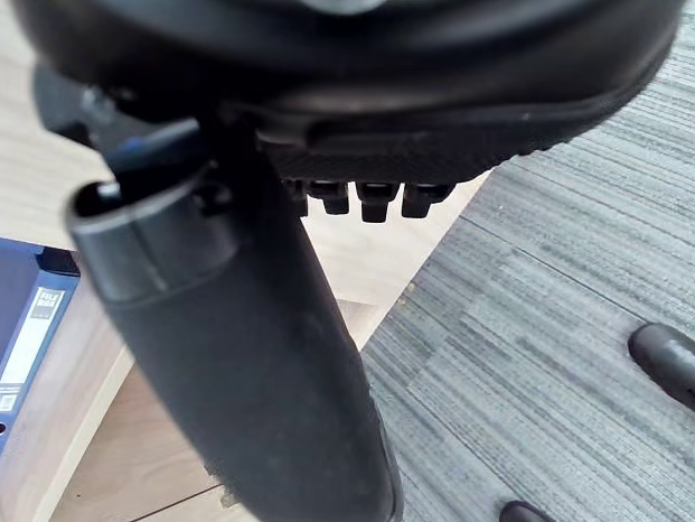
1. How far from the camera would you say the point at x=375, y=164 is? I need it in centimeters.
6.8 cm
2. How far from the camera would you say the point at x=405, y=499 is? I need it in centimeters.
60.2 cm
3. How far from the camera would you say the point at x=280, y=469 is? I need it in centimeters.
6.4 cm
4. How far from the camera would you say the point at x=10, y=469 is? I need it in centimeters.
39.1 cm
5. How far from the camera would you say the point at x=57, y=367 is? I need it in centimeters.
36.1 cm
6. How far from the camera would you say the point at x=512, y=140 is? I need it in centimeters.
5.9 cm
7. camera to the point at x=413, y=479 distance pls
I need it in centimeters.
59.9 cm
8. How far is the point at x=405, y=499 to the point at x=280, y=469? I need it in centimeters.
67.2 cm
